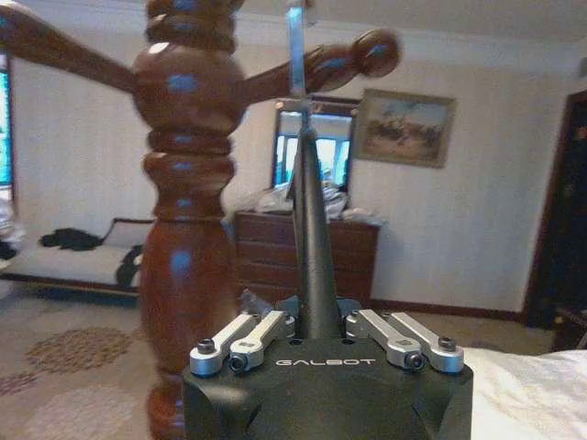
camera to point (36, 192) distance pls 3.4 m
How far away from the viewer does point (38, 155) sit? 3.3 m
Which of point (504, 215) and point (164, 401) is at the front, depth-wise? point (164, 401)
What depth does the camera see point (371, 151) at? 3.3 m
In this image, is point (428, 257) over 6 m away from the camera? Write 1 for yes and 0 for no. 0
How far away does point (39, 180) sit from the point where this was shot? 3.4 m
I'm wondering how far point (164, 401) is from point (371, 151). 3.2 m
